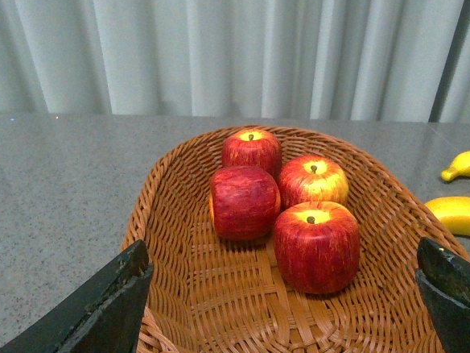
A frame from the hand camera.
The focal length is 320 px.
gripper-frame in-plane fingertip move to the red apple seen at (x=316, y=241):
right: 40mm / down: 85mm
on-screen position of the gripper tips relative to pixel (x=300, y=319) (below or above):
above
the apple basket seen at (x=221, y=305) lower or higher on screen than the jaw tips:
lower
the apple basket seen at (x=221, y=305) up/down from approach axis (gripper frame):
down: 139mm
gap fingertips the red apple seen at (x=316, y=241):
135mm
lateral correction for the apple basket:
left
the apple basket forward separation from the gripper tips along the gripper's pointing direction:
85mm
